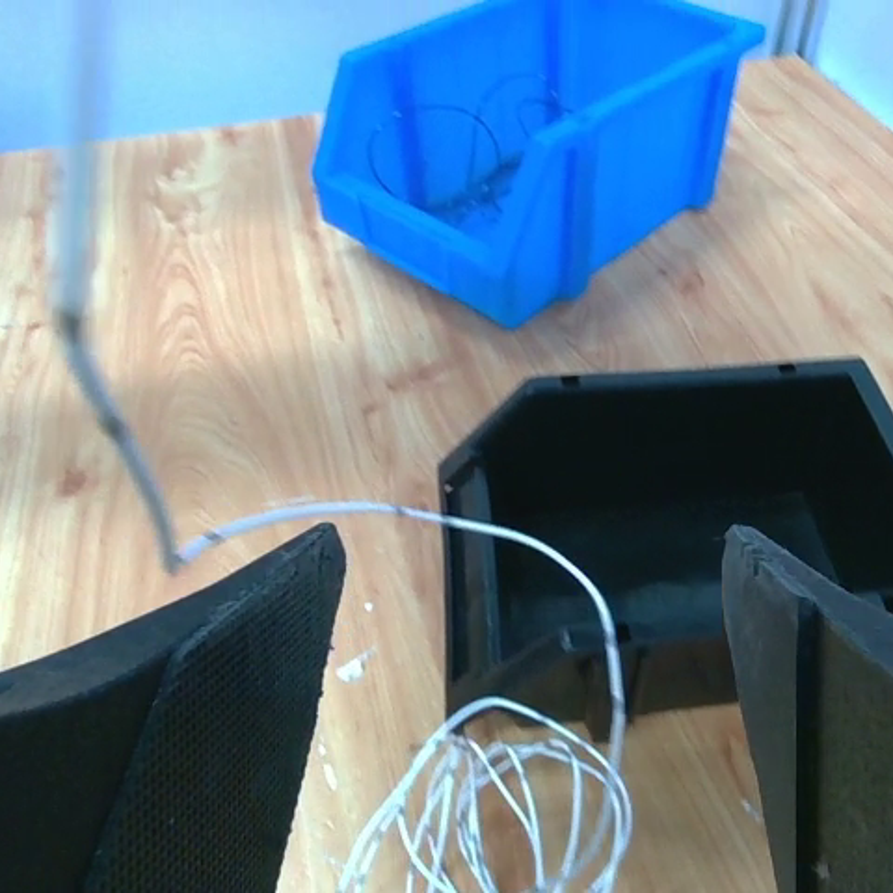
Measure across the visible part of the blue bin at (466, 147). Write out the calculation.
Physical size ≈ 24.7 cm
Opposite edges: (334, 90), (709, 197)
Size in pixels = √((709 - 334)² + (197 - 90)²) = 390 px
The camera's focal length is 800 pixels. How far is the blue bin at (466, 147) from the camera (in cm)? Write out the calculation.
Depth = focal length × physical size / size in pixels = 800 × 24.7 / 390 = 50.7 cm
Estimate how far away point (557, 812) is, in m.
0.283
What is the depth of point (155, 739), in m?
0.081
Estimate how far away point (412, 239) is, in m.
0.437
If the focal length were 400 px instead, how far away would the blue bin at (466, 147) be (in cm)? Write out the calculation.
Depth = focal length × physical size / size in pixels = 400 × 24.7 / 390 = 25.3 cm
